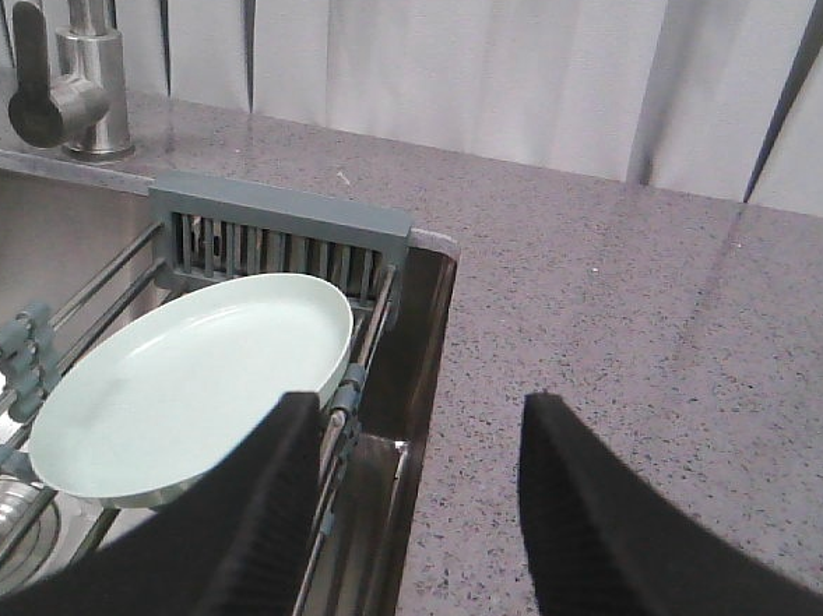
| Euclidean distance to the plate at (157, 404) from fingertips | 33.1 cm |
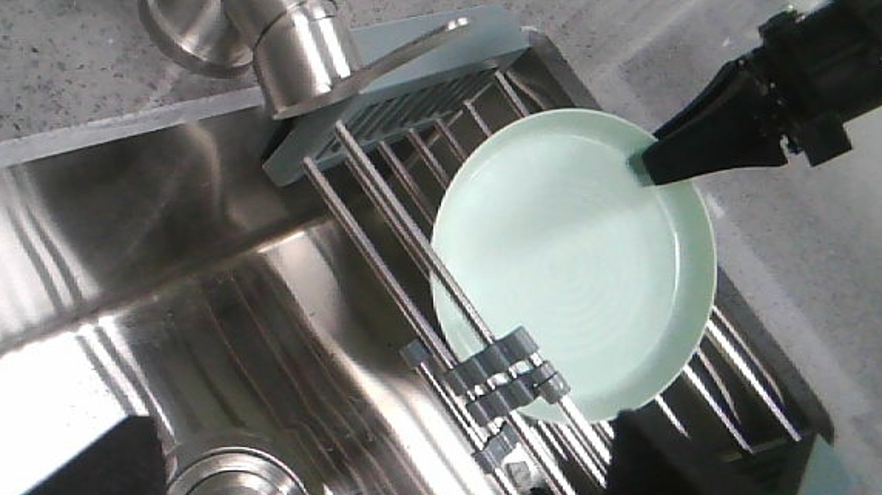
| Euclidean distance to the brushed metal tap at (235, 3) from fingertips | 22.2 cm |
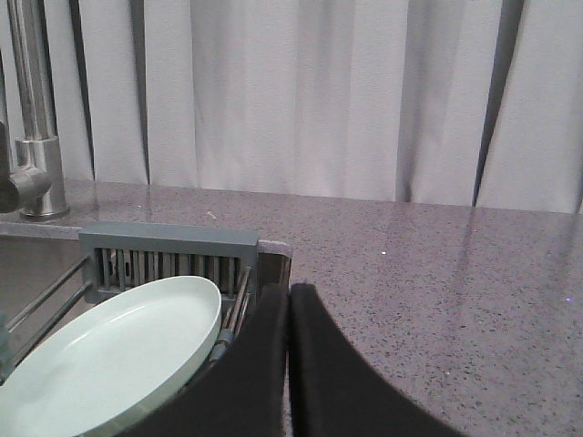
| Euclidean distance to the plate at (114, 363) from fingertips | 31.3 cm |
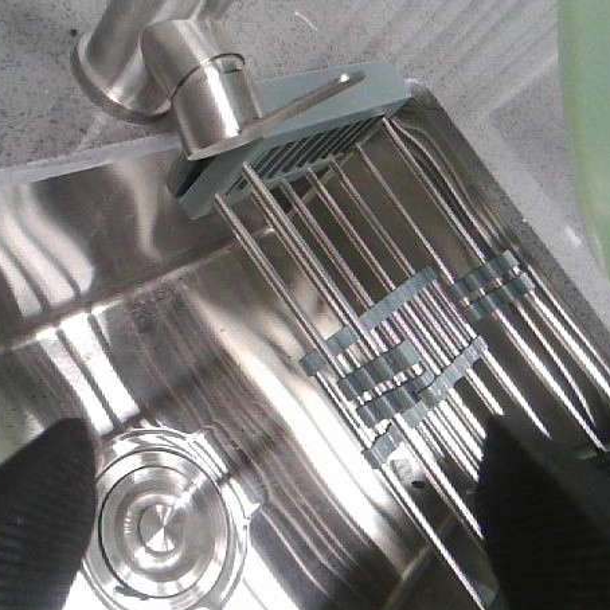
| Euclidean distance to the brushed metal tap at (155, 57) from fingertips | 22.5 cm |
